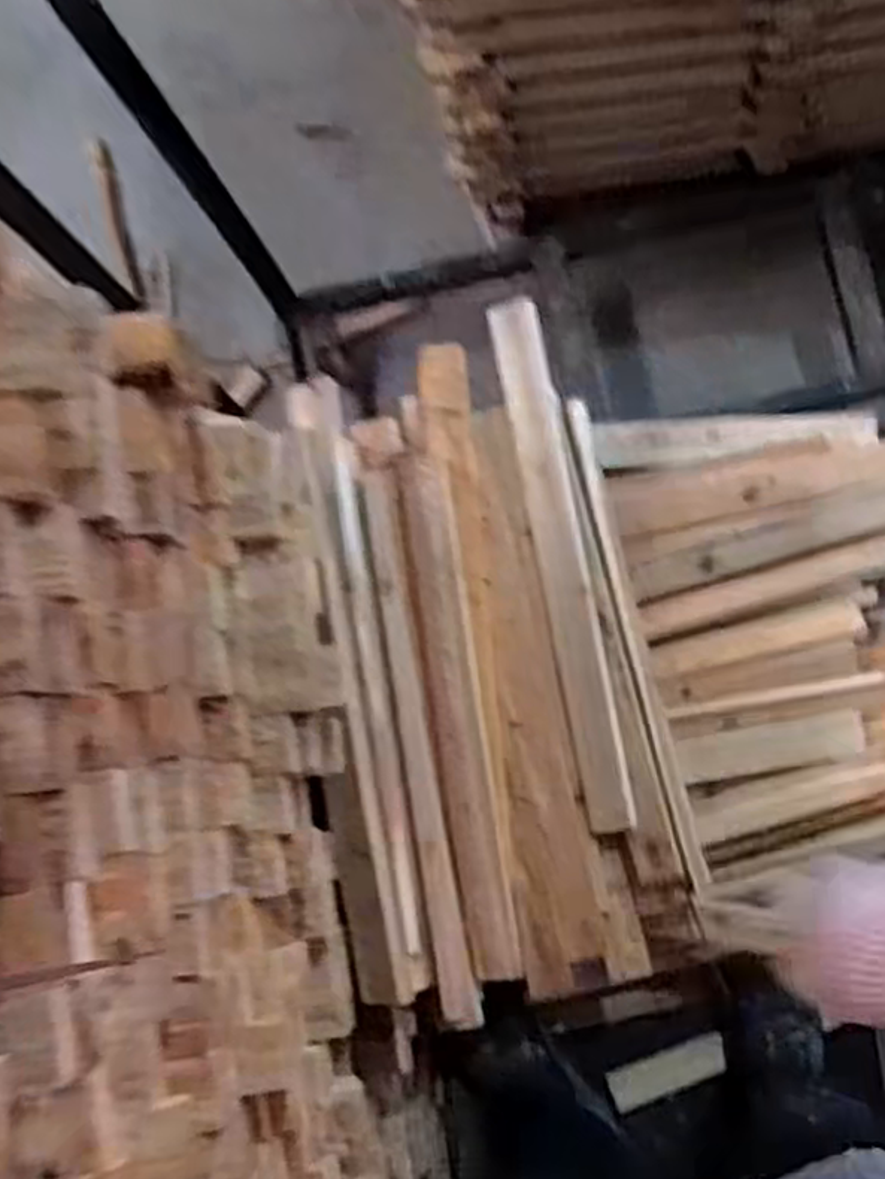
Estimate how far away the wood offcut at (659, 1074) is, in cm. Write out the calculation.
Edges: (610, 1096), (724, 1050)
True size: about 14.6 cm
Size in the image = sqrt((724 - 610)^2 + (1096 - 1050)^2) = 123 px
Focal length: about 1030 px
Distance = focal length * true size / size in the image = 1030 * 14.6 / 123 = 122.3 cm
